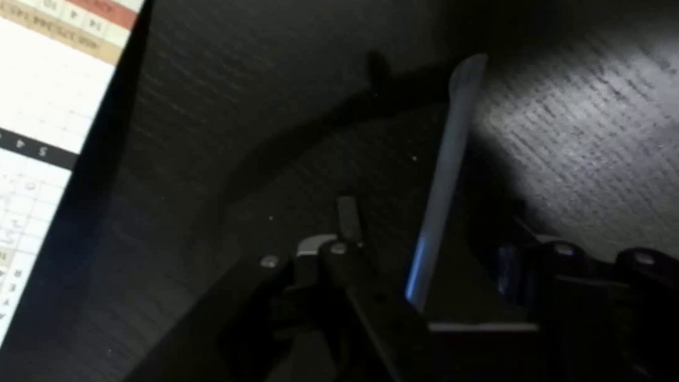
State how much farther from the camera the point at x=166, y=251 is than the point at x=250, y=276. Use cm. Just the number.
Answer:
6.7
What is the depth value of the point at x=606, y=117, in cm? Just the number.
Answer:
15.6
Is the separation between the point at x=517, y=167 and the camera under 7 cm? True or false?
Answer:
False.
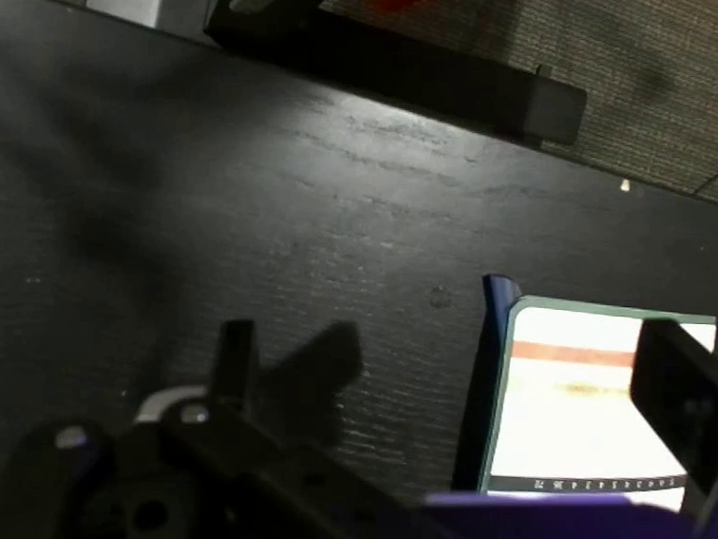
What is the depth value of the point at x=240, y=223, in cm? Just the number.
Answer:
23.4
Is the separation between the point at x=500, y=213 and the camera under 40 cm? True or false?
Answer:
True.
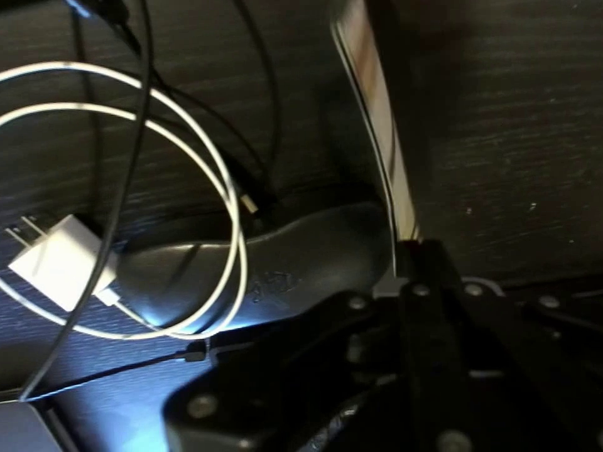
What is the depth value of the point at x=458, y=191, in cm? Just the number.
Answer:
30.6
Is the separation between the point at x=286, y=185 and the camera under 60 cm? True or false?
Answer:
True.
